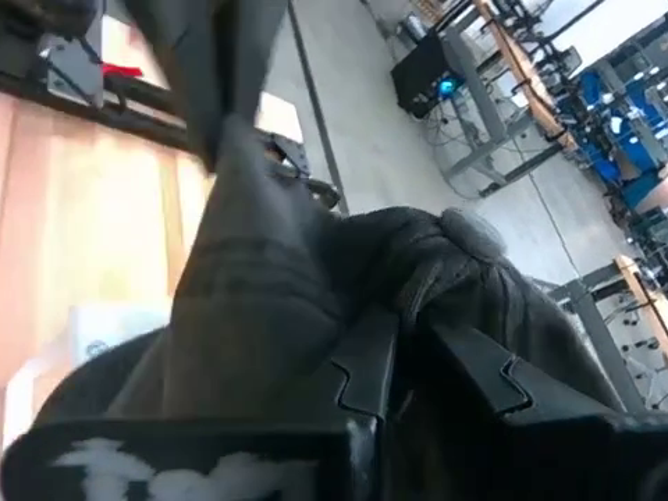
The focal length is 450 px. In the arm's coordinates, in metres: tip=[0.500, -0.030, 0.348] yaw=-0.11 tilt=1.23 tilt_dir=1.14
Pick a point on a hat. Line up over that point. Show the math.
Hat: pixel (230, 181)
Spot straight below the gripper: (417, 323)
Error right in the image ≈ -0.048 m
Error up in the image ≈ 0.034 m
Image right, in the arm's axes = (cos(yaw), sin(yaw)) = (cos(-0.11), sin(-0.11)) = (0.994, -0.110)
Image up, in the arm's axes = (-sin(yaw), cos(yaw)) = (0.110, 0.994)
Move = error right × image right + error up × image up = -0.048 × (0.994, -0.110) + 0.034 × (0.110, 0.994) = (-0.044, 0.039) m
New position = tip + move = (0.500, -0.030) + (-0.044, 0.039) = (0.456, 0.009) m
Length of the move = √((-0.044)² + 0.039²) = 0.059 m
Lined up already (within 0.02 m)? 0.059 ≥ 0.02, so no
